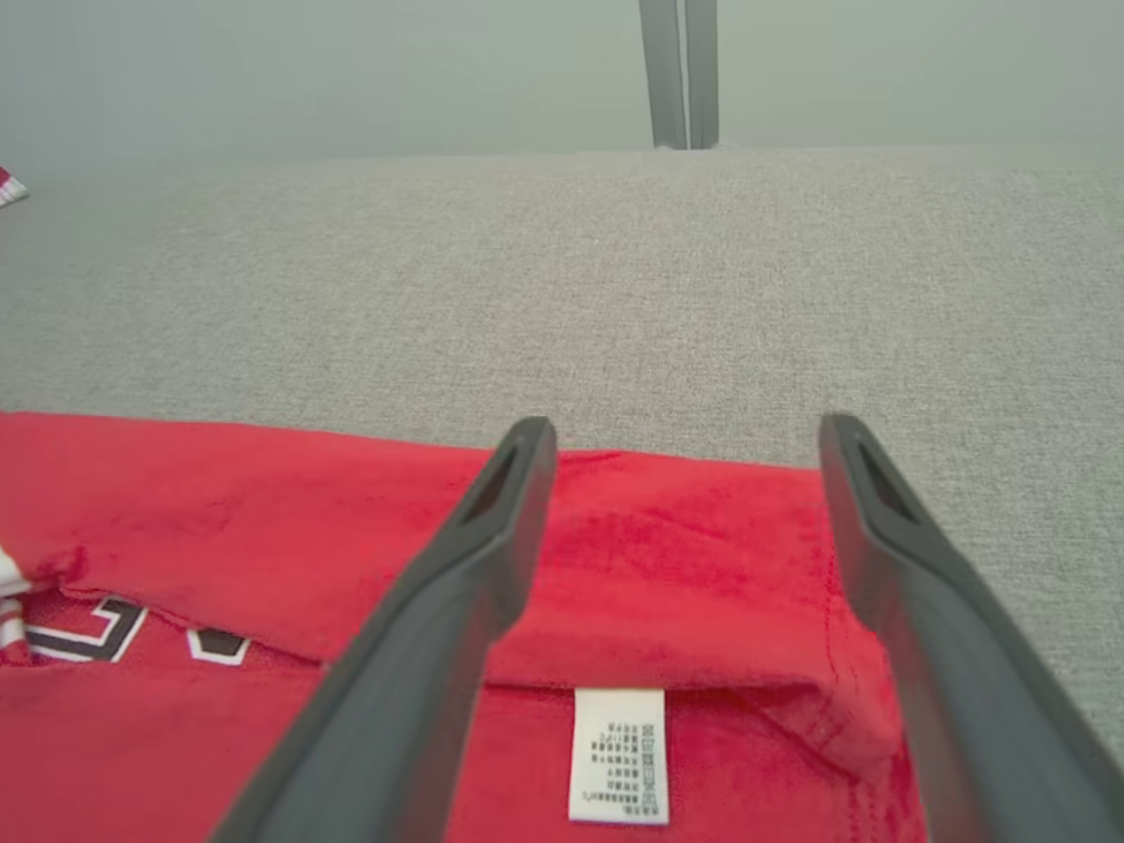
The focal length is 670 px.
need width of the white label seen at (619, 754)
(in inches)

around 1.0 in

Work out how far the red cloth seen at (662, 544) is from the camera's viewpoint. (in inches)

around 8.0 in

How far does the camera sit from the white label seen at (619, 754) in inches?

around 6.7 in

